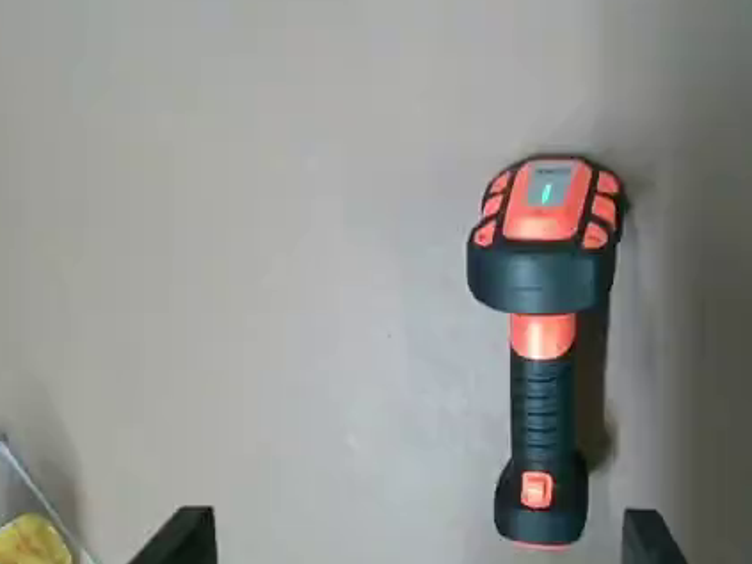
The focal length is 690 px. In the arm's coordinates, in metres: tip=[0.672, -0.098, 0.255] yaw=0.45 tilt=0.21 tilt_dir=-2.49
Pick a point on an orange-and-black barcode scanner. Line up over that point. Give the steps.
Orange-and-black barcode scanner: pixel (543, 338)
Where the gripper would land: (525, 337)
Error right in the picture: about 0.008 m
Error up in the picture: about 0.000 m
Picture right, in the arm's axes = (cos(yaw), sin(yaw)) = (cos(0.45), sin(0.45)) = (0.900, 0.435)
Picture up, in the arm's axes = (-sin(yaw), cos(yaw)) = (-0.435, 0.900)
Move = error right * picture right + error up * picture up = 0.008 * (0.900, 0.435) + 0.000 * (-0.435, 0.900) = (0.007, 0.003) m
Target = tip + move = (0.672, -0.098) + (0.007, 0.003) = (0.679, -0.095) m
Length of the move = sqrt(0.007^2 + 0.003^2) = 0.008 m
Lined up before moving (within 0.02 m)? 0.008 < 0.02, so yes
